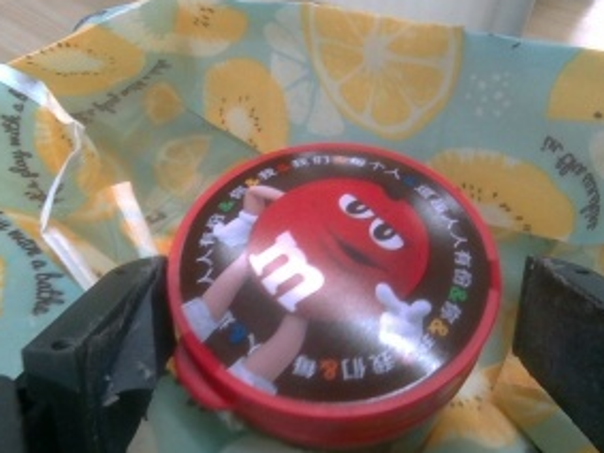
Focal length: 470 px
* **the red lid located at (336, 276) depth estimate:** 9.7 cm
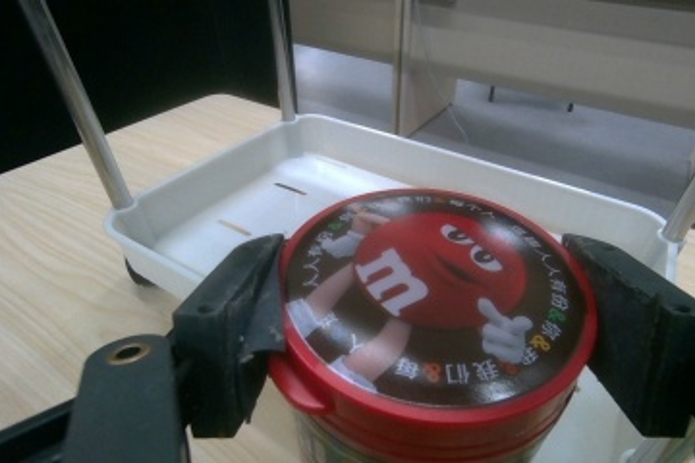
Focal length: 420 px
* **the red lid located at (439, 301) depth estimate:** 7.8 cm
